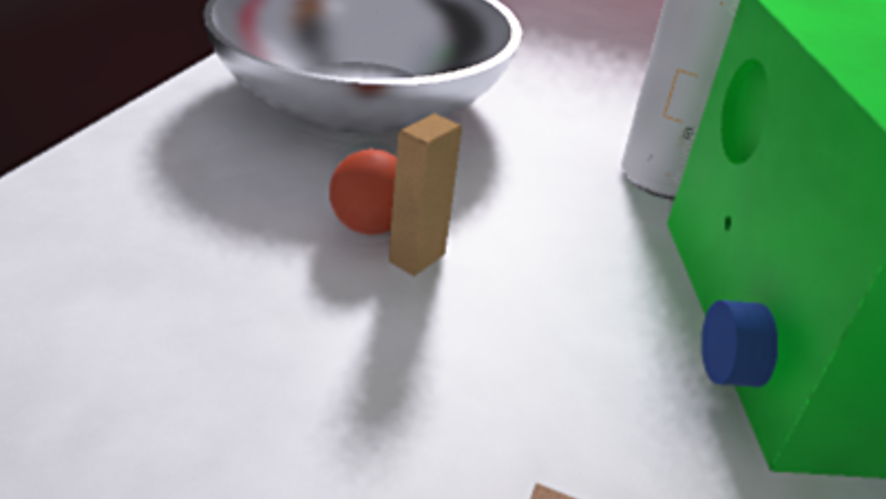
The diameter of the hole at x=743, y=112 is 4cm.
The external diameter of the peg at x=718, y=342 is 3cm.
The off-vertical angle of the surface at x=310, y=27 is 47°.
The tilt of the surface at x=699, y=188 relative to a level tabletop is 90°.
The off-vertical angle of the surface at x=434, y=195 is 0°.
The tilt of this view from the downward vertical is 53°.
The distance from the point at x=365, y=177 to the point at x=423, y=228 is 4cm.
